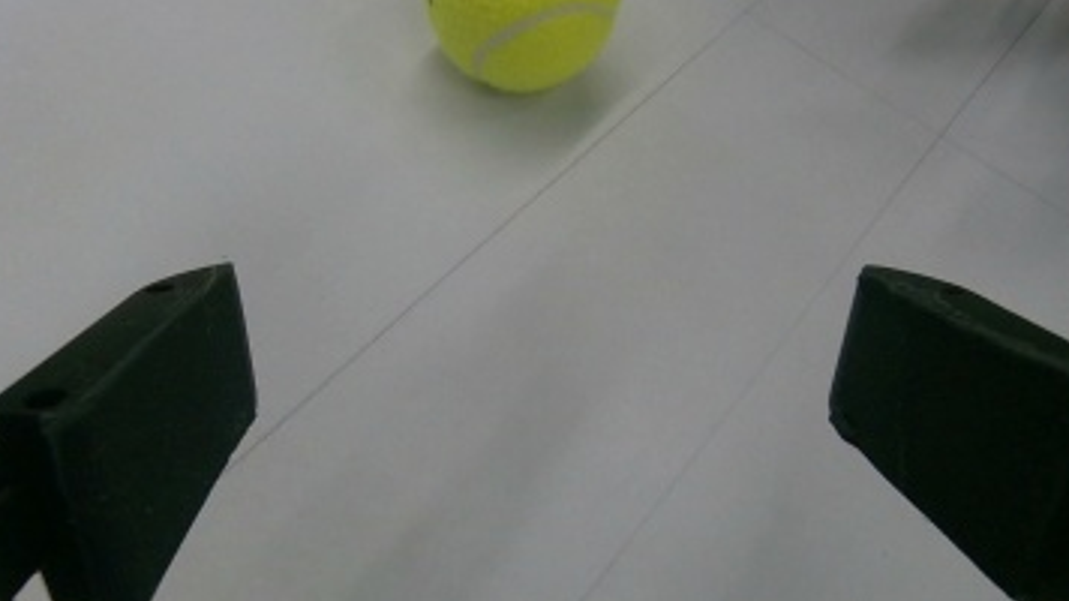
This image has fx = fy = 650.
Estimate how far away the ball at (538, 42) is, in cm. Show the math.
Actual size ≈ 5.6 cm
Edge pixels: (436, 42), (605, 42)
Size in pixels = 605 - 436 = 169 px
Depth = focal length × actual size / size in pixels = 650 × 5.6 / 169 = 21.5 cm
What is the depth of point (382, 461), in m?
0.18
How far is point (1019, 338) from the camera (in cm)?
6.9
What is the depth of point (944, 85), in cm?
26.9
